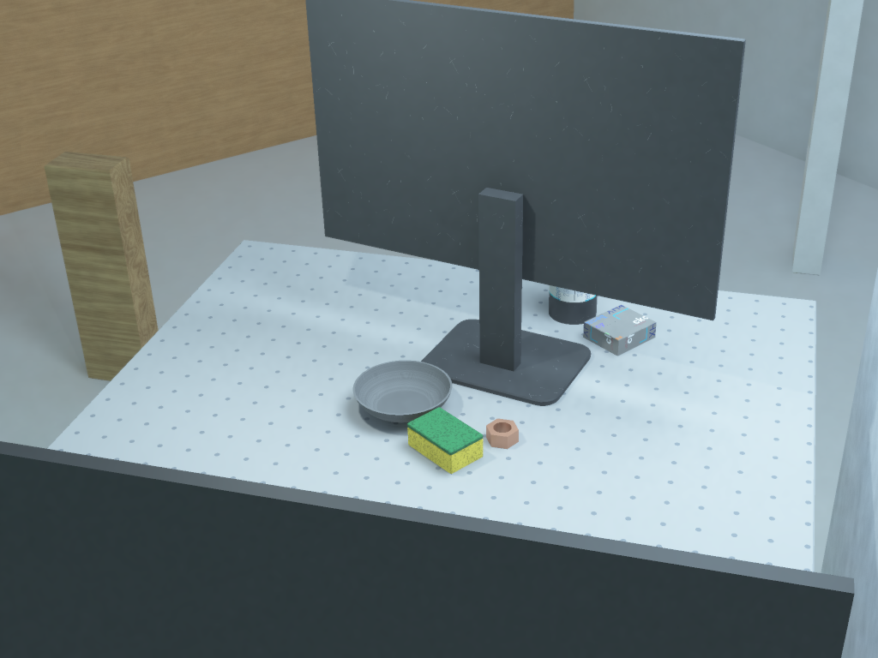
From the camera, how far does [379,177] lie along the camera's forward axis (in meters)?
1.69

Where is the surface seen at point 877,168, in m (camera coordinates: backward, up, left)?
(-4.334, 0.594, -1.621)

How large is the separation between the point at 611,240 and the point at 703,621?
0.60 meters

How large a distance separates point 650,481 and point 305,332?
24.28 inches

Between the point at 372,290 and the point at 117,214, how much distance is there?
1343 mm

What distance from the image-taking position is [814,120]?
11.642 feet

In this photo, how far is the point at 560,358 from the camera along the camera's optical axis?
1729 millimetres

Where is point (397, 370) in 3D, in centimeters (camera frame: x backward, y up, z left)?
(-168.6, -6.0, 6.0)

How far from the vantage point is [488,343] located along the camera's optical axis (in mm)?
1700

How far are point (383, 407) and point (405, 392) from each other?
46mm

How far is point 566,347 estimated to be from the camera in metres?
1.76

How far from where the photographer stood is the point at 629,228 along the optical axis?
153.3 cm

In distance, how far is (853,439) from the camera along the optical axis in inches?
74.18

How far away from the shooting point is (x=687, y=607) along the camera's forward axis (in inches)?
43.23

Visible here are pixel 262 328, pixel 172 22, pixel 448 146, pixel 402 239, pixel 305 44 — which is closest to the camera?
pixel 448 146

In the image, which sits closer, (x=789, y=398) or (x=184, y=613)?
(x=184, y=613)
